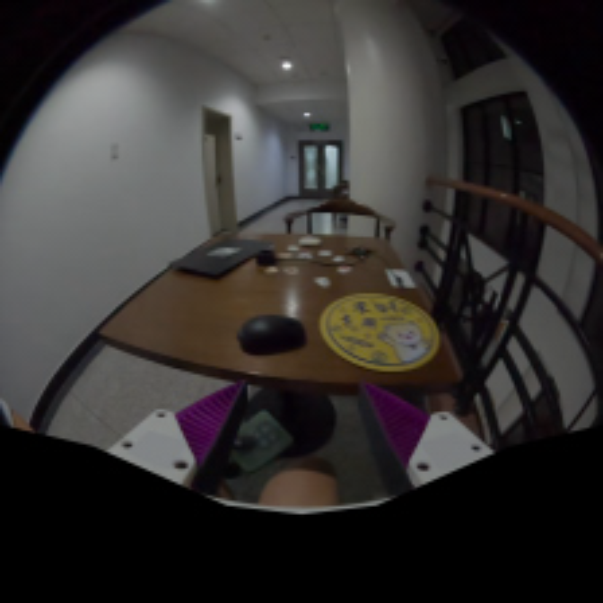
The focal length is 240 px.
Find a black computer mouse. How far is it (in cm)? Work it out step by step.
Pixel: (259, 335)
Opposite edges: (271, 316), (271, 353)
Apparent size = 353 - 316 = 37 px
Physical size ~ 5.7 cm
Distance = focal length * physical size / apparent size = 240 * 5.7 / 37 = 37.0 cm
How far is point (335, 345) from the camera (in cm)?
36.0
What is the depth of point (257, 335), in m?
0.34
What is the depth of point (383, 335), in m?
0.38
